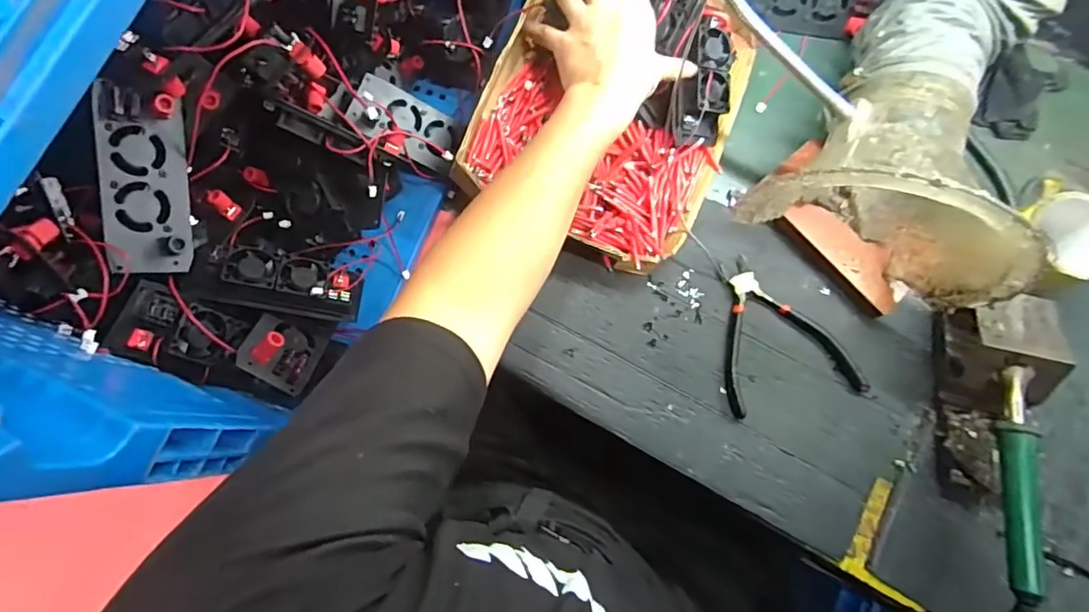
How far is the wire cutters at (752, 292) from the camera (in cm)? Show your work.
Edge pixels: (741, 261), (741, 420)
True size ≈ 15.4 cm
Size in the image = 420 - 261 = 159 px
Focal length ≈ 560 px
Depth = focal length · true size / size in the image = 560 · 15.4 / 159 = 54.2 cm
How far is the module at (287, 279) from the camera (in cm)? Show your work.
Edge pixels: (193, 267), (362, 296)
True size ≈ 14.5 cm
Size in the image = √((362 - 193)² + (296 - 267)²) = 171 px
Depth = focal length · true size / size in the image = 560 · 14.5 / 171 = 47.5 cm
